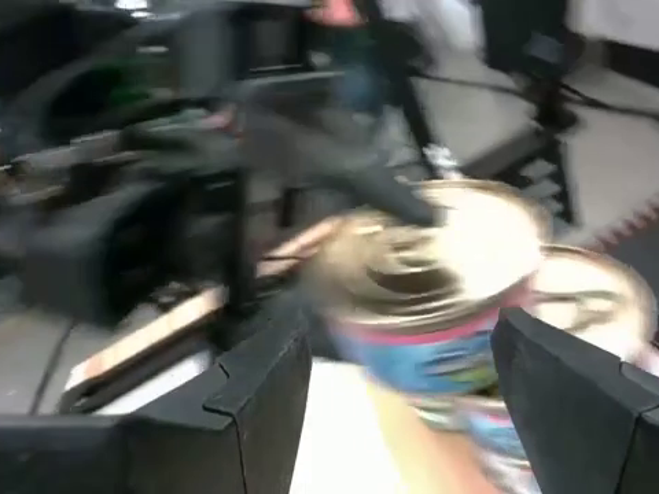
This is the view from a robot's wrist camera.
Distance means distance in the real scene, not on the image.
The segment joining point 17,67 and point 350,323 has a length of 16 centimetres.
Between point 630,51 and point 468,382, the distance is 340 centimetres.
Measured from the camera, the closer of point 468,382 and point 109,448 is point 109,448.
In this image, the depth of point 220,235 is roughly 19 centimetres.
The distance between the camera and point 600,354 comes out to 7 centimetres.
